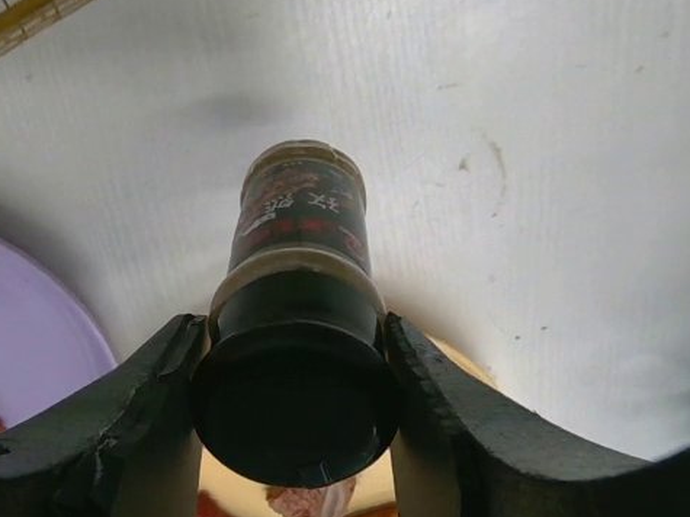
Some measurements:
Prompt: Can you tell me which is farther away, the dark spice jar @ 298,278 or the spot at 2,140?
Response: It's the spot at 2,140.

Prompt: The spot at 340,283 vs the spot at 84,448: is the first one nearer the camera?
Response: No

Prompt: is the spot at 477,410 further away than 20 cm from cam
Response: No

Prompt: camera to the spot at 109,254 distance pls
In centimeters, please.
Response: Approximately 27.4 cm.

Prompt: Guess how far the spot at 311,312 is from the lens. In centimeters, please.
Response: Depth: 11.9 cm.

